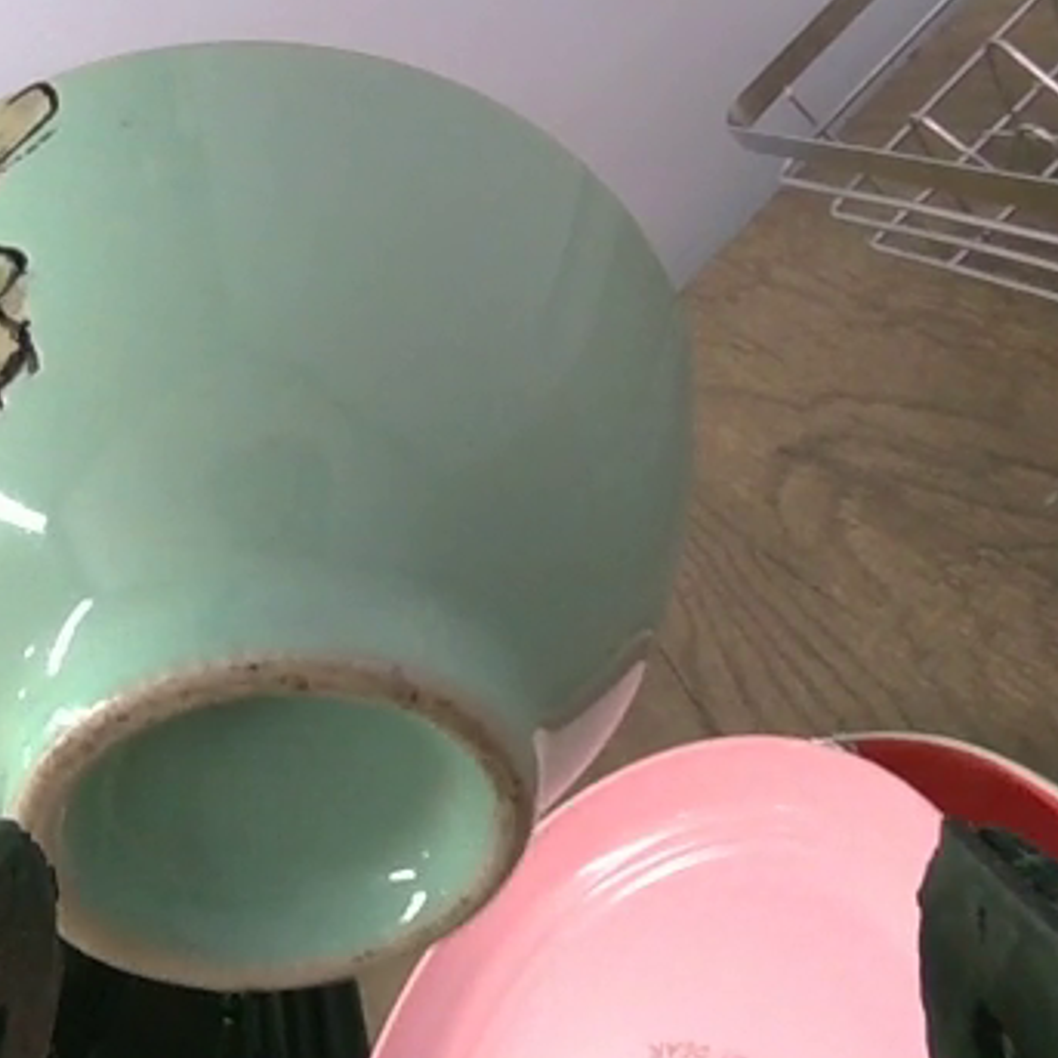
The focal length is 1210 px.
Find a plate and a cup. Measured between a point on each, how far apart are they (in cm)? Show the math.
Plate: pixel (677, 1016), depth: about 31.1 cm
Cup: pixel (245, 371), depth: about 11.3 cm
Offset in the image plane: about 17.0 cm
Depth offset = 31.1 - 11.3 = 19.8 cm
Distance = sqrt(offset in the image plane^2 + depth offset^2) = sqrt(17.0^2 + 19.8^2) = 26.1 cm
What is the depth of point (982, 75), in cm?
61.8
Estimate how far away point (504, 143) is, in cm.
13.4
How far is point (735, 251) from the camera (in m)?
0.694
